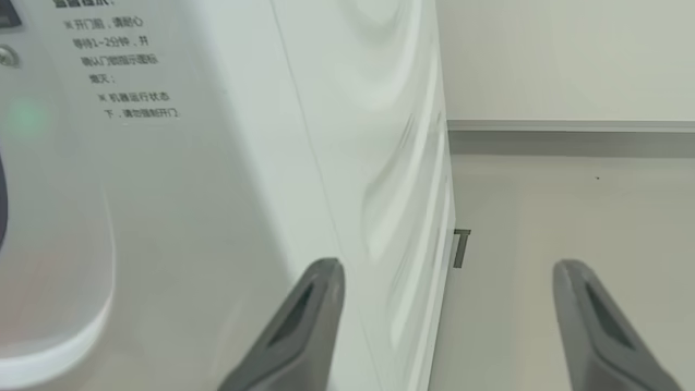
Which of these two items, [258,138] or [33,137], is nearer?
[258,138]

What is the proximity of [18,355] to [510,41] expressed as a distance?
2.164 feet

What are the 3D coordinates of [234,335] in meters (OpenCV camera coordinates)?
(-0.054, 0.069, 0.268)

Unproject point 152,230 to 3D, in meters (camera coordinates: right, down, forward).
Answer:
(-0.079, 0.015, 0.233)

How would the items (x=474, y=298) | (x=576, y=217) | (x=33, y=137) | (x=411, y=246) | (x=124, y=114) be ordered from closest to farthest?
(x=124, y=114)
(x=33, y=137)
(x=411, y=246)
(x=474, y=298)
(x=576, y=217)

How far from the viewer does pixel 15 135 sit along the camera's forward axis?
24.4 cm

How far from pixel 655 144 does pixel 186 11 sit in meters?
0.848

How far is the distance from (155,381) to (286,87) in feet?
0.631

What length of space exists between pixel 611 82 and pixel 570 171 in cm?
14.7

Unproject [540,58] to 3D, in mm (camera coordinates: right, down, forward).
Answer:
(275, -195, 742)

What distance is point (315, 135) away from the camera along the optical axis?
0.825ft

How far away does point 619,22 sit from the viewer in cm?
68.2

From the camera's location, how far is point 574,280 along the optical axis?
87 millimetres

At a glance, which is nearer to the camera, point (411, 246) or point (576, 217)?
point (411, 246)

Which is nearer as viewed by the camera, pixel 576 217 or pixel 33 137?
pixel 33 137

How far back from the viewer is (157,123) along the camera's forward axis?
0.649 feet

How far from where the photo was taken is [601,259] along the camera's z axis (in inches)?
25.21

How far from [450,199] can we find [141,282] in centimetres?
47.0

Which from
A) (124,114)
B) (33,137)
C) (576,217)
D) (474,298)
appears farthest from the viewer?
(576,217)

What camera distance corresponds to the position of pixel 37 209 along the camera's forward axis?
0.272 meters

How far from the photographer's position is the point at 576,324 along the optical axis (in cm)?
8.2

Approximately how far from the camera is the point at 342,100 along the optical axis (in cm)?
28.3

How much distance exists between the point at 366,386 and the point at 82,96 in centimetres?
22.5
